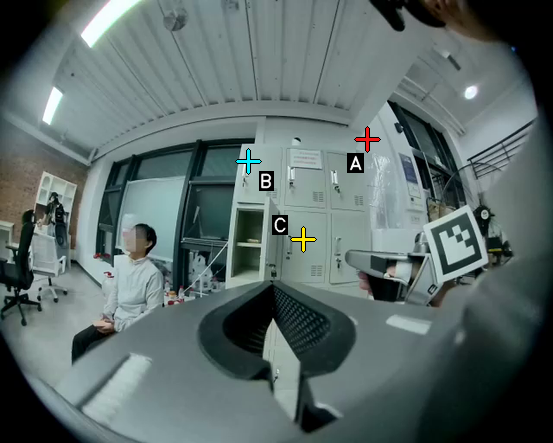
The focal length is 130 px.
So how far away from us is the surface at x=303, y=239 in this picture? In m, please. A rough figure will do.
0.7 meters
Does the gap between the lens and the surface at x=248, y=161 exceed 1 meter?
no
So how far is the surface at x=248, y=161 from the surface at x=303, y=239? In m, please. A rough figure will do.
0.6 meters
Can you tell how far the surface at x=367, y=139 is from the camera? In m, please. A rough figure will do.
1.4 meters
